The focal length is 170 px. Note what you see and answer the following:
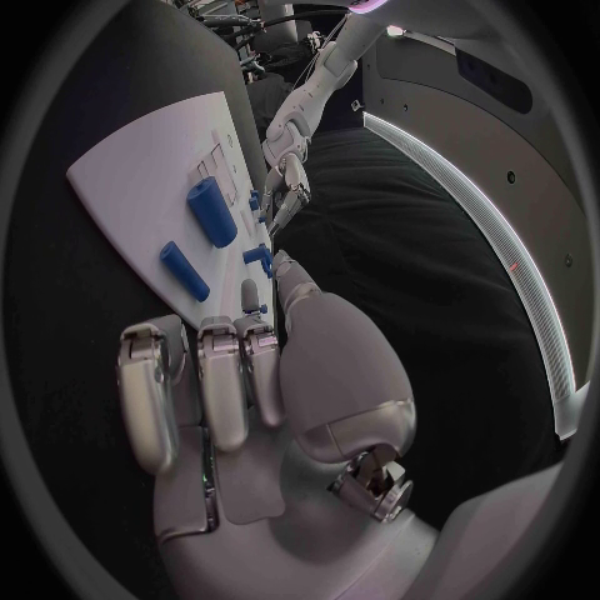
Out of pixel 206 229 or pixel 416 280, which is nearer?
pixel 206 229

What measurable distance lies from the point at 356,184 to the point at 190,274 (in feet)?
4.45

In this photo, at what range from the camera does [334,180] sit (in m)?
1.18

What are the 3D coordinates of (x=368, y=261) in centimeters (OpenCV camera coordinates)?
(37.8, -14.9, 82.1)

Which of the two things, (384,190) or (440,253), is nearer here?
(440,253)

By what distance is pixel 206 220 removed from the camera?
0.480ft

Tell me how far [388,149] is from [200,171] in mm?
2118

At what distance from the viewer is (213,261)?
0.18m

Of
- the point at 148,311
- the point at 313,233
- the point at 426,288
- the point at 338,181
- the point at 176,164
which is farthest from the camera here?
the point at 338,181

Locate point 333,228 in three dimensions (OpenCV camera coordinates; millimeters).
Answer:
(221, -332, 951)

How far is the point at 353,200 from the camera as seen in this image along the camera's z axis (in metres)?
1.05

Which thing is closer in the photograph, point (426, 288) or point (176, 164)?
point (176, 164)

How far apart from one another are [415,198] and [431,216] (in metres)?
0.19

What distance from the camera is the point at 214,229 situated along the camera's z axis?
0.15 meters

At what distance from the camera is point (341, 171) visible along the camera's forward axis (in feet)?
4.02

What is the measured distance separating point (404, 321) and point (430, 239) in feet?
1.85

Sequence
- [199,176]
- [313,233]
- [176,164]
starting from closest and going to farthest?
[176,164] → [199,176] → [313,233]

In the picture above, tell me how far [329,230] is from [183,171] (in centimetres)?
90.1

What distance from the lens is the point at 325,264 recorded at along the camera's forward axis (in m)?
0.84

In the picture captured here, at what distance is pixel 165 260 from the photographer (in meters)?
0.10

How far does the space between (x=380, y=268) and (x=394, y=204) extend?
530 millimetres

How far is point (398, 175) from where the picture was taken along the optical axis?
1.18 m

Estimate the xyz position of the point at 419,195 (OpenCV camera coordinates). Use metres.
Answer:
(0.996, -0.659, 1.036)
